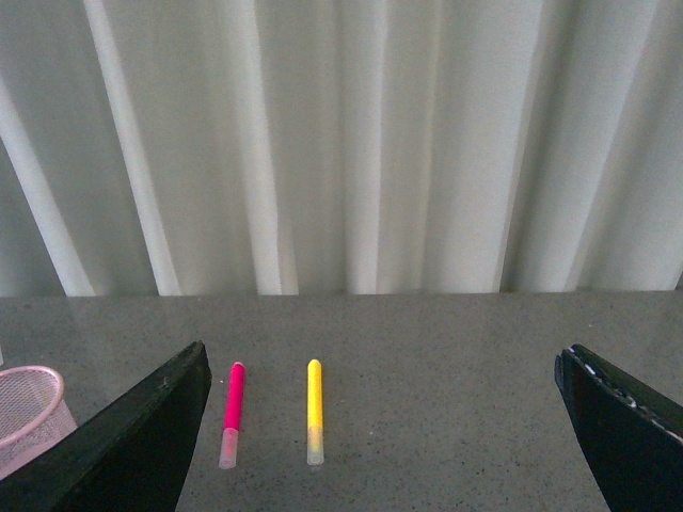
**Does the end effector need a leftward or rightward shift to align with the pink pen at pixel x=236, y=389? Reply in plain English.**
To center on the pink pen at pixel x=236, y=389, the arm must translate left.

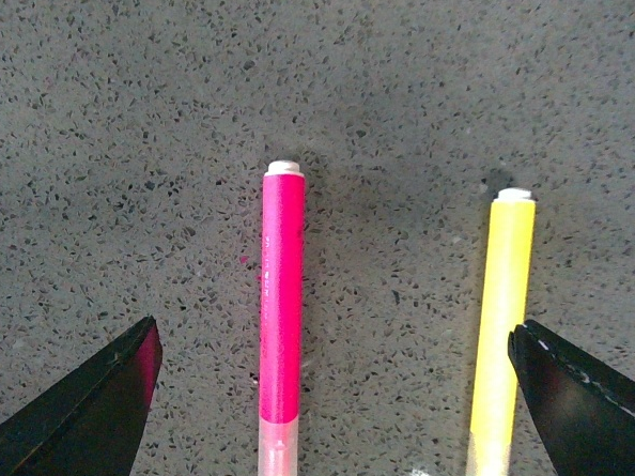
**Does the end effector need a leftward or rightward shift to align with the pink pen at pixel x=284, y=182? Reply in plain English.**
To center on the pink pen at pixel x=284, y=182, the arm must translate left.

